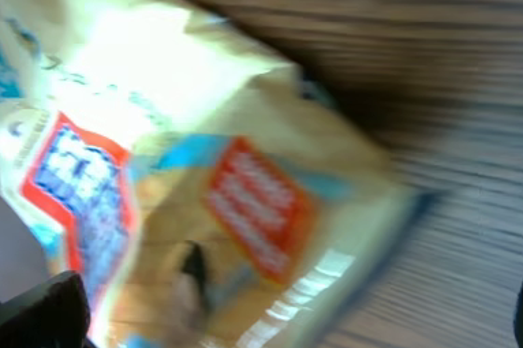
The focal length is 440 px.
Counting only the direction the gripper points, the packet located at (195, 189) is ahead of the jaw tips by 3 centimeters.
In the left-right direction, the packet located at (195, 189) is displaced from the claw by 3 centimeters to the left.
